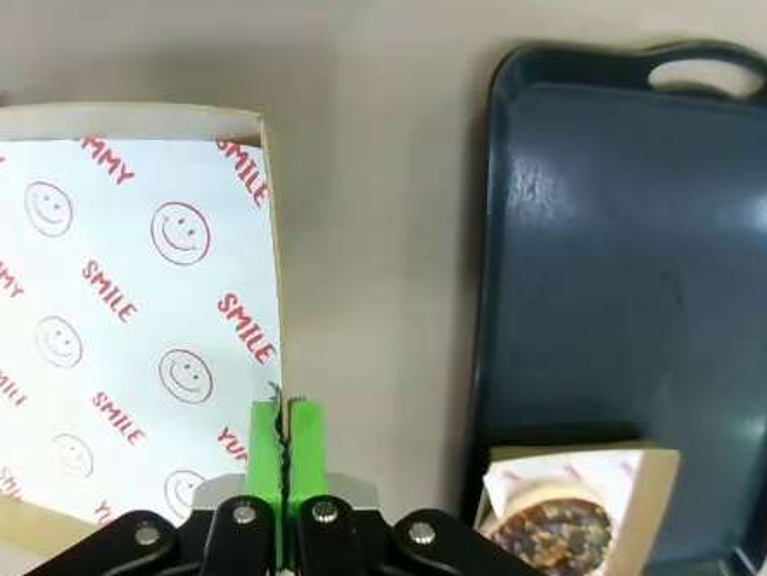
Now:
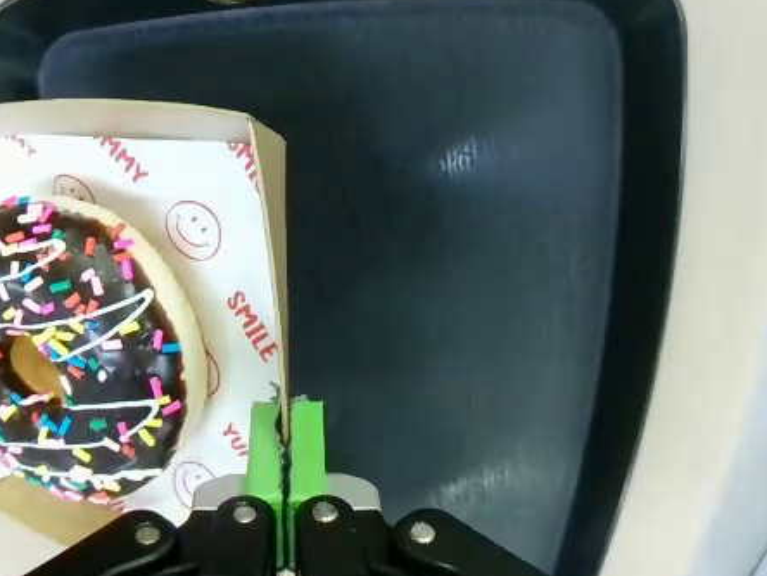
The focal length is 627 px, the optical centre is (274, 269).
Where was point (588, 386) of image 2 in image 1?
out of view
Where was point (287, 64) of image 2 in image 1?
[678, 137]
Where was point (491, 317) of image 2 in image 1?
[755, 313]
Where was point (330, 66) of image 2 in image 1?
[700, 142]
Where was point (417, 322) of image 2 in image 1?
[719, 317]
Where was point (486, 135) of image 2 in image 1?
out of view
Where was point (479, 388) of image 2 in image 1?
[742, 363]
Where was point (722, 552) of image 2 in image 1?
hidden
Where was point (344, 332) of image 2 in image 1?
[680, 325]
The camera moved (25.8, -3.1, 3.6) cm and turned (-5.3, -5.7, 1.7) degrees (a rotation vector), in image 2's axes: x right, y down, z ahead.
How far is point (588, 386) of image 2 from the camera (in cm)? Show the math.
Match in image 1: out of view, so can't triangulate
Depth ≈ 26.6 cm
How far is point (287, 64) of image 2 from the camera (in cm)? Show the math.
Match in image 1: (678, 137)
Lens distortion: too large to triangulate
Depth ≈ 24.0 cm
